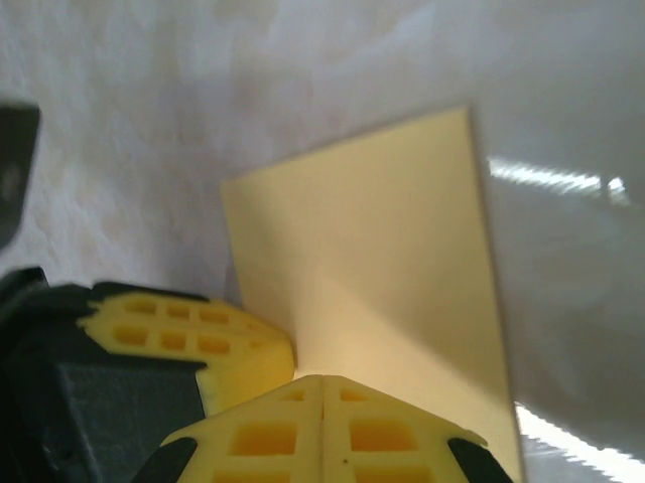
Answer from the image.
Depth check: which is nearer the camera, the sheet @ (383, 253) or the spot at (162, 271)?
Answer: It's the sheet @ (383, 253).
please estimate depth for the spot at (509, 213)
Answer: Its depth is about 3.4 inches.
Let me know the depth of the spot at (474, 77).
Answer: Depth: 3.4 inches.
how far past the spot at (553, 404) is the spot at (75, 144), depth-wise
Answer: 5.4 inches more distance.
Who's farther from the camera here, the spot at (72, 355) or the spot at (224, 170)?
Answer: I'd go with the spot at (224, 170).
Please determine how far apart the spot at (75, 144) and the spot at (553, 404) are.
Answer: Around 10.1 inches.
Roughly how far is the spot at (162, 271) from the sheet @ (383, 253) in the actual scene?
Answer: My estimate is 4.8 inches.
